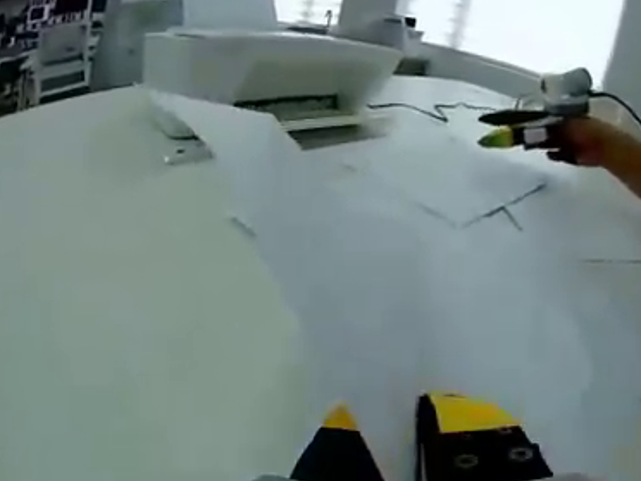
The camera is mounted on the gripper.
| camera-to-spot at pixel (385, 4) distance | 254.8 cm |
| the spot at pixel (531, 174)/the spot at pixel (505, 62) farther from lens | the spot at pixel (505, 62) |
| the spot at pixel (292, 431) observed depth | 16.0 cm |
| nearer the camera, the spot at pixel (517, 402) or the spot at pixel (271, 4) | the spot at pixel (517, 402) |
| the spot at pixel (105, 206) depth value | 31.6 cm |
